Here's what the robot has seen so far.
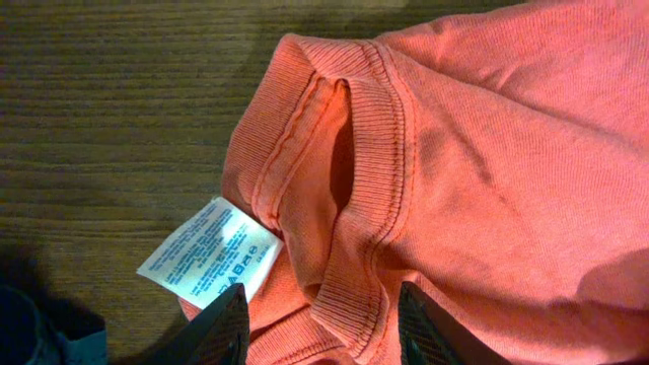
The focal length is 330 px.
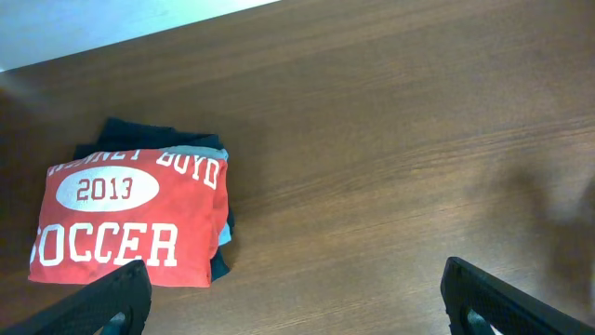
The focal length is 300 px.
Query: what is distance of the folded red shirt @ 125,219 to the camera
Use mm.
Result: About 380 mm
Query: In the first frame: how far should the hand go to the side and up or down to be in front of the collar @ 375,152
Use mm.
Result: 18 mm to the right / 31 mm up
